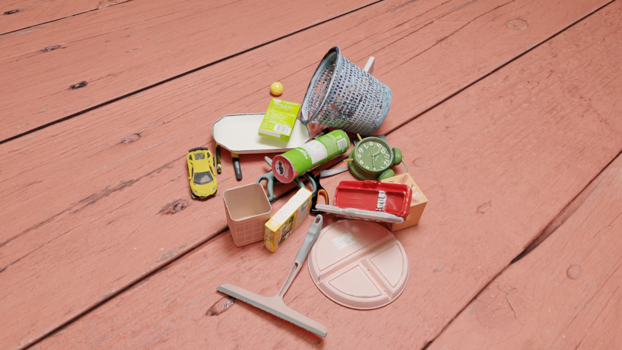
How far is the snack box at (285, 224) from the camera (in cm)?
101.1
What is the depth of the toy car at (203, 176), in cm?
111.5
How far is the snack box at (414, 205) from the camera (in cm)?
106.8
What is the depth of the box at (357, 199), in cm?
100.7
